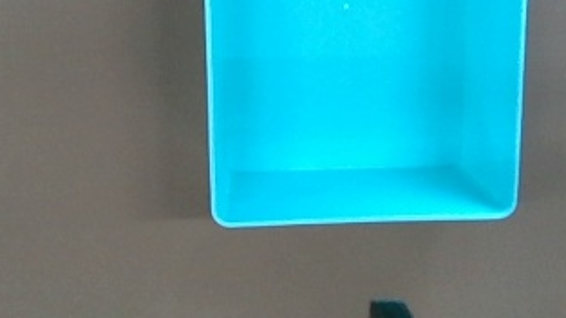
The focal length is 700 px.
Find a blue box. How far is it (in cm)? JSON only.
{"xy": [366, 197], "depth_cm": 58.2}
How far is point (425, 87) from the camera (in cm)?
63.3
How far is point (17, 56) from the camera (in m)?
0.631
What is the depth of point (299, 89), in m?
0.635
